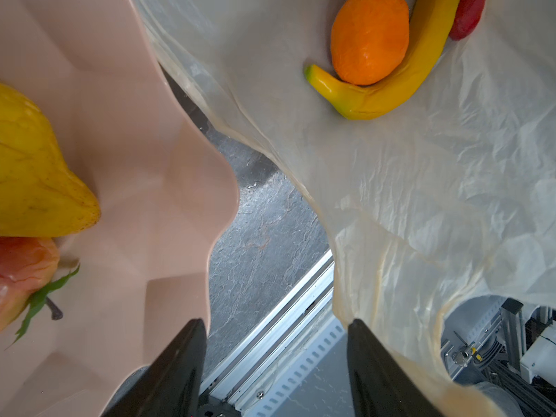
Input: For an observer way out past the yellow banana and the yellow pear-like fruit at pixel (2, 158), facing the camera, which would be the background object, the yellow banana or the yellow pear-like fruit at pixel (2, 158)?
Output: the yellow pear-like fruit
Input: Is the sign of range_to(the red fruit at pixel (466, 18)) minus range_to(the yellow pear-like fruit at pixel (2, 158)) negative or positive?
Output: positive
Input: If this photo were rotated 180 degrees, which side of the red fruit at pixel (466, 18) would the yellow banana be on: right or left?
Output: right
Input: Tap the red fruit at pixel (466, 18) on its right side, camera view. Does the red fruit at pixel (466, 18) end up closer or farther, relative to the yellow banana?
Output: closer
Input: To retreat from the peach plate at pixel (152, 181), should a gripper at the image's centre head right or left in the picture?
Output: right
